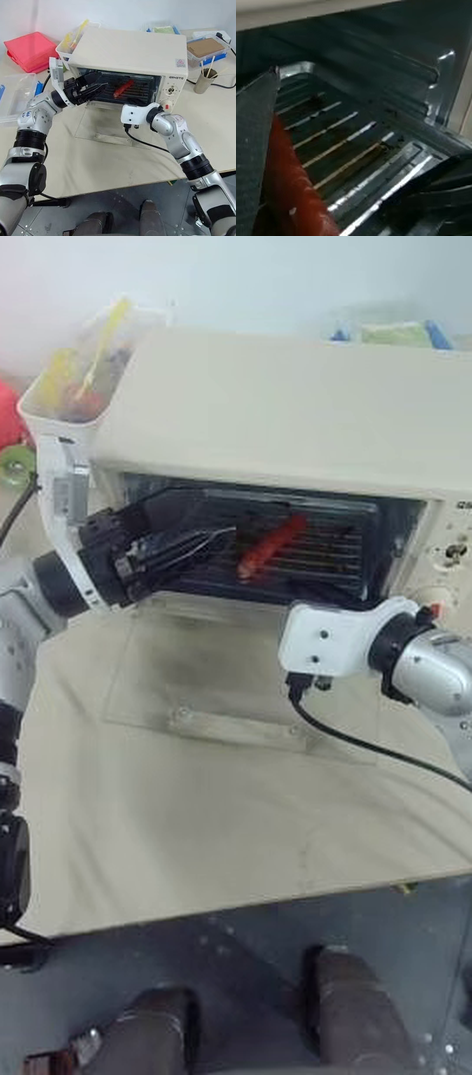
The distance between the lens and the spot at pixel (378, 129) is 32.1 cm.
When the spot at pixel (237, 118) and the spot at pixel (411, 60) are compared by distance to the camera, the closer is the spot at pixel (237, 118).
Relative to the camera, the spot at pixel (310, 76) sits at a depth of 36.4 cm.
